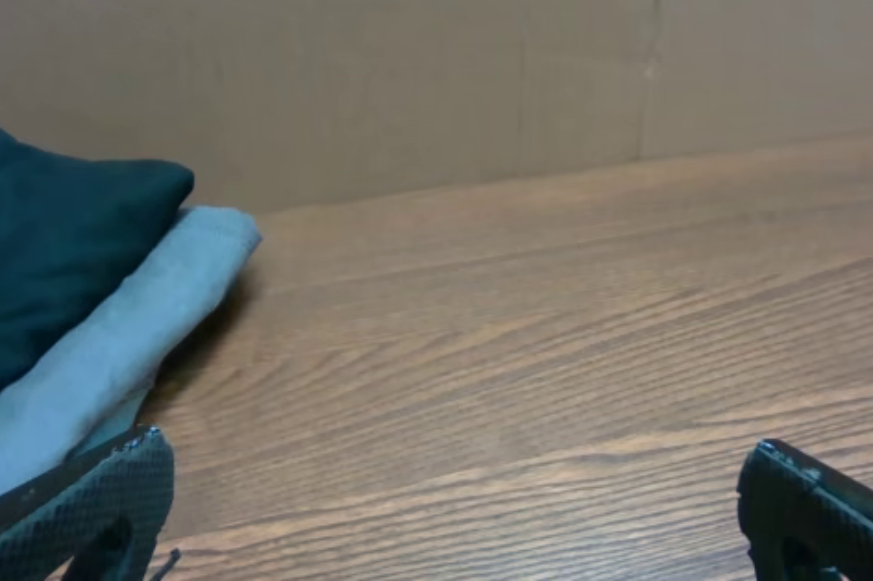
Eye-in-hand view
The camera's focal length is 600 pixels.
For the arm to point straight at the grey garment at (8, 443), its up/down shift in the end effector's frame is 120 mm down.
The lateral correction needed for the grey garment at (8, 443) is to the left.
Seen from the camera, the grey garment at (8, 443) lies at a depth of 262 mm.
